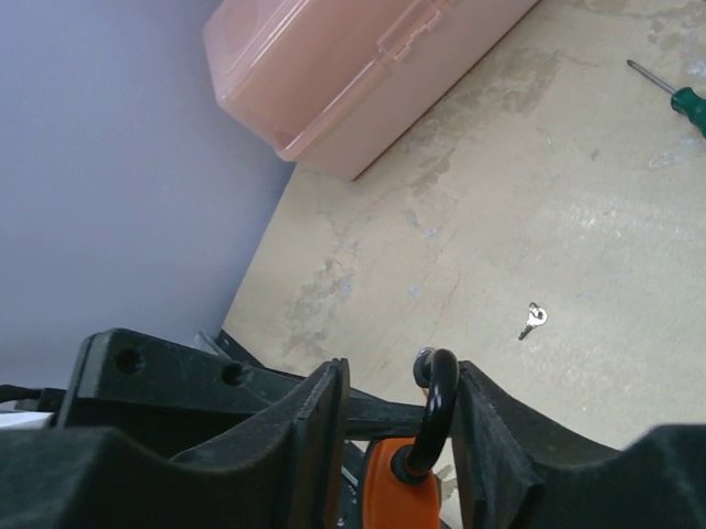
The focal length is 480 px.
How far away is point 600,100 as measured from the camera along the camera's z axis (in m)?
0.444

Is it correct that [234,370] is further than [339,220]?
No

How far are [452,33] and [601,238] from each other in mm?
284

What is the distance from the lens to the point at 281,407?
0.098 metres

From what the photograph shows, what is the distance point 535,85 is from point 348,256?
30.2cm

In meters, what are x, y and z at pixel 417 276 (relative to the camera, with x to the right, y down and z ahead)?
(0.074, 0.013, 0.537)

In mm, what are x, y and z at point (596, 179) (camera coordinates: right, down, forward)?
(226, -80, 423)

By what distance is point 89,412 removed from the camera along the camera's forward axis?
0.503ft

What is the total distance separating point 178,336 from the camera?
790 millimetres

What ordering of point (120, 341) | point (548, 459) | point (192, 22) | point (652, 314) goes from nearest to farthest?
point (548, 459), point (120, 341), point (652, 314), point (192, 22)

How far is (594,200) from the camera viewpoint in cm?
41.8

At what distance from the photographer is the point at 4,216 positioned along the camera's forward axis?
0.613 m

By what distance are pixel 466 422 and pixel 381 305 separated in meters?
0.457

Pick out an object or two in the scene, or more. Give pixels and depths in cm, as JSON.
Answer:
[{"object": "black curved shackle", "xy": [436, 402], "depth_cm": 11.7}, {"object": "small silver key", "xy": [532, 317], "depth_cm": 42.3}]

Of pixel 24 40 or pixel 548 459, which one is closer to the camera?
pixel 548 459

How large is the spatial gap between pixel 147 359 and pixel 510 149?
443mm

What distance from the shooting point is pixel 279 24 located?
0.492 meters

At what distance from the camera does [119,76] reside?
641mm
